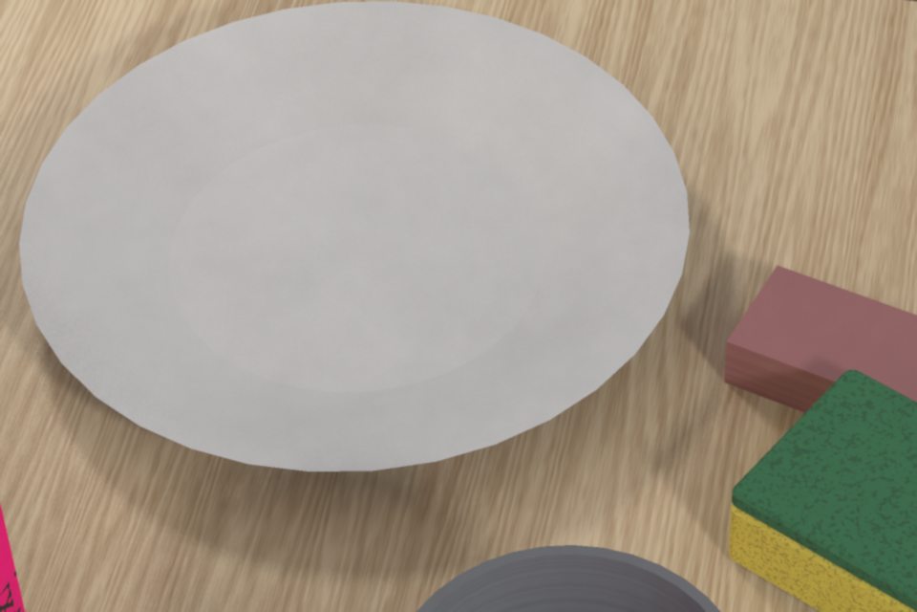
From where this photo was taken, how far away is the spot at pixel (530, 251) (mm)?
892 mm

How far do you reckon the spot at pixel (293, 435) is from the plate located at (354, 236) (mm)?
93 mm

Depth of the plate located at (354, 236) from the viewer (mm)?
899 mm

How much distance separates the camera from the spot at pixel (331, 307) (mm)?
878 mm

Give me the range from the camera to the spot at pixel (869, 182). Give it in mm.
914 mm

How much distance separates the camera from the spot at pixel (293, 435) (mm)?
828 mm

